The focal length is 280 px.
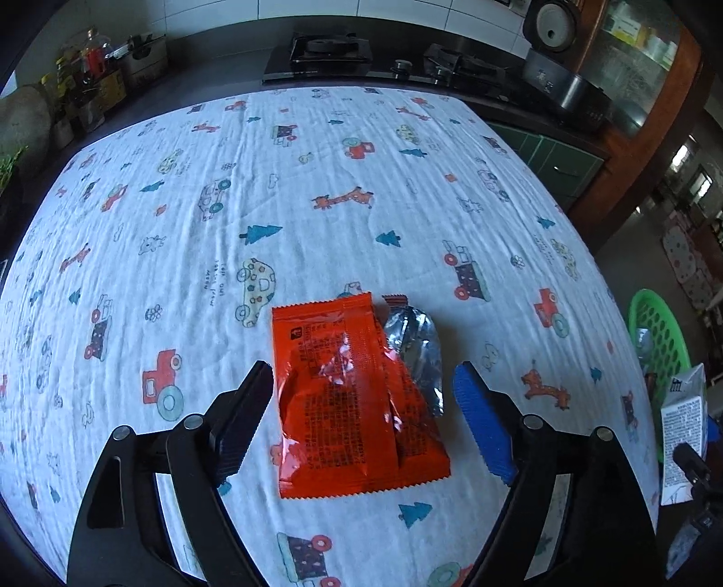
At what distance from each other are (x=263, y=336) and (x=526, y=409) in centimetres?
17.5

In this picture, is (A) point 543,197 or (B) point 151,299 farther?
(A) point 543,197

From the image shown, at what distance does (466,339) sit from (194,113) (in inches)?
18.36

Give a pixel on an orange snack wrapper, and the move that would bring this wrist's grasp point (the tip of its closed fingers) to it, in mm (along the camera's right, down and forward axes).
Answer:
[352, 397], offset (-5, 12, -14)

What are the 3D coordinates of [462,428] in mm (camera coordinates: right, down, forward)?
(58, 80, 142)

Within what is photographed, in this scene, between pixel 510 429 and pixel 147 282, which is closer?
pixel 510 429

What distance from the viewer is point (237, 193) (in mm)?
215

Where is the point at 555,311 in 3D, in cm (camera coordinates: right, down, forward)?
(16.0, 1.7, 19.2)

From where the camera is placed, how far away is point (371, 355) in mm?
128

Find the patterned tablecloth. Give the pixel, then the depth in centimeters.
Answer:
[316,203], 21.6 centimeters

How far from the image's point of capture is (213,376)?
140mm

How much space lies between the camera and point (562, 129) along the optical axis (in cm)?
55.4

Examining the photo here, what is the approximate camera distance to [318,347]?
131 mm

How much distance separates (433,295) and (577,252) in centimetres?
19.7

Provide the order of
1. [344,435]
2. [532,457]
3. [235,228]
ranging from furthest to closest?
[235,228] > [344,435] > [532,457]

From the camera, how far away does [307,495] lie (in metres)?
0.093

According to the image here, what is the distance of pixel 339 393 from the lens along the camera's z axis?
118mm

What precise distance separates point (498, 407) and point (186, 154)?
14.02 inches

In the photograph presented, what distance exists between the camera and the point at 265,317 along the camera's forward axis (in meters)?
0.163

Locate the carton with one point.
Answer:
(682, 433)
